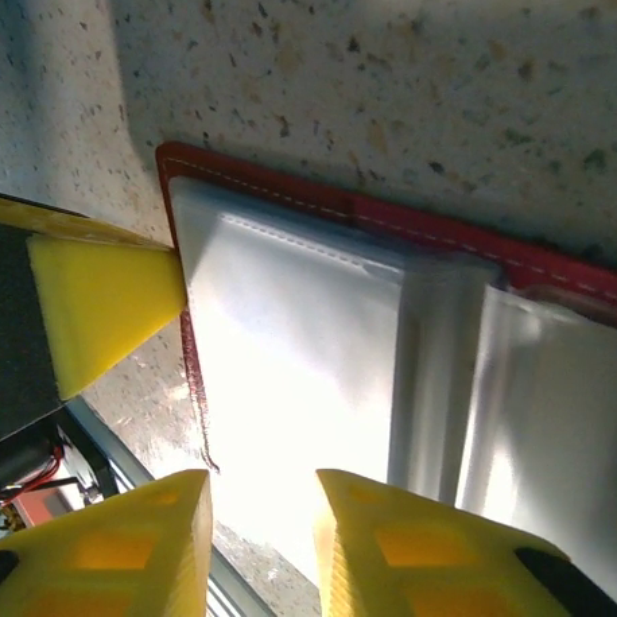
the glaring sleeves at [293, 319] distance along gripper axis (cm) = 1.6
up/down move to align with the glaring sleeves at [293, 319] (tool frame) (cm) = up by 2.6
